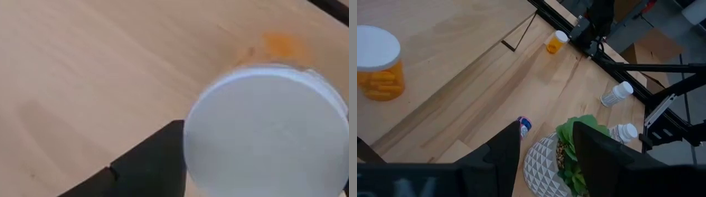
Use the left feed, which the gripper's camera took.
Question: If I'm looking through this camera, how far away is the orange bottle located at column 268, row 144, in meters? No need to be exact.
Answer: 0.09 meters

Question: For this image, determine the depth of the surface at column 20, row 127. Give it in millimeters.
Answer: 211 millimeters

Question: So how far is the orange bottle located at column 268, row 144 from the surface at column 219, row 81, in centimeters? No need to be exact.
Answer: 2 centimeters

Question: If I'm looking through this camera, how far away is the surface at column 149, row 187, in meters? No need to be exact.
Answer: 0.07 meters

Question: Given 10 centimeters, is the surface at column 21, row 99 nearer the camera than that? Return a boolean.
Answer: False

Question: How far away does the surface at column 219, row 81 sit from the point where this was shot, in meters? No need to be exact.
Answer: 0.09 meters

